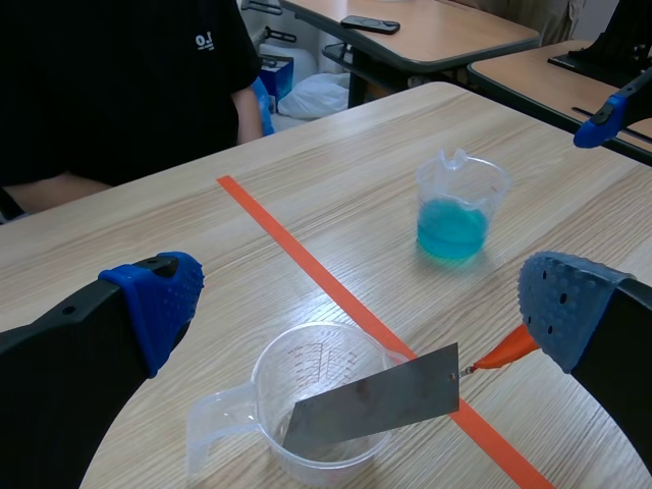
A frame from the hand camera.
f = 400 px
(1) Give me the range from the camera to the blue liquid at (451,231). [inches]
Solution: 16.4 inches
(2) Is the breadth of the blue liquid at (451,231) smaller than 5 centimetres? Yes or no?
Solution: no
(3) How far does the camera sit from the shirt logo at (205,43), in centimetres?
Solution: 63.3 centimetres
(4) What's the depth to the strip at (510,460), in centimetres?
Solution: 29.8 centimetres
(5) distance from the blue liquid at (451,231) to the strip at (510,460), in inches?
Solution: 8.4 inches
